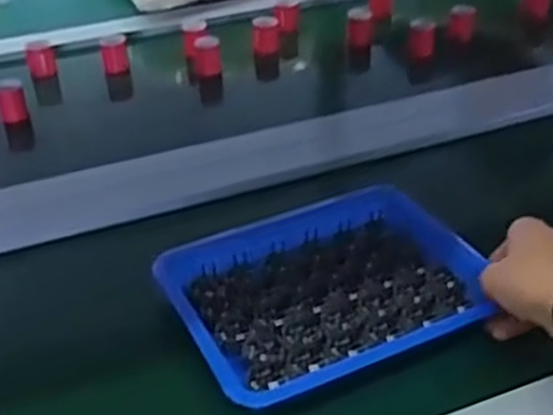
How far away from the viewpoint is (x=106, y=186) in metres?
1.461

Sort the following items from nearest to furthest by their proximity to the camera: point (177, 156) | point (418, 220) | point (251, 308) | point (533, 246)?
point (533, 246) → point (251, 308) → point (418, 220) → point (177, 156)

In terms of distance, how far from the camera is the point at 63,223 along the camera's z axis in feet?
4.796

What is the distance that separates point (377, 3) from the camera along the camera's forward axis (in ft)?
3.439

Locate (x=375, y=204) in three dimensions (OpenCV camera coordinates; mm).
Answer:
(81, -3, 664)

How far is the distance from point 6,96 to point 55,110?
123mm

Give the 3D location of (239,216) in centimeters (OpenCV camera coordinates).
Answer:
(-6.5, 1.6, 141.3)

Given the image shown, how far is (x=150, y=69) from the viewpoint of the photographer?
1058 millimetres

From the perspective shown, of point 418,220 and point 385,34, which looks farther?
point 385,34

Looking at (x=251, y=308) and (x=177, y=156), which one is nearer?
(x=251, y=308)

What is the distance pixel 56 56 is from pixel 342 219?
0.459 m

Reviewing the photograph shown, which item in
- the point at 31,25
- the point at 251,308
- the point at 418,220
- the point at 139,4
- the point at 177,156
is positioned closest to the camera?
the point at 251,308

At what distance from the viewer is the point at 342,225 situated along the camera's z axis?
642 mm

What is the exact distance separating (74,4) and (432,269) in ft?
2.492

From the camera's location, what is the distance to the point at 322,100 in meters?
1.226

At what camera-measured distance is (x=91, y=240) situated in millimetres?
1498

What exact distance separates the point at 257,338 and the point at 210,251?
9.1cm

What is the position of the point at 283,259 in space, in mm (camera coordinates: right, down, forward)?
(6, 39, 617)

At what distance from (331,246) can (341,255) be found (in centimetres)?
1.2

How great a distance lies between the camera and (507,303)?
502 millimetres

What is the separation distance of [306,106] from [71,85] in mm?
390

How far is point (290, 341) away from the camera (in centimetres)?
55.0
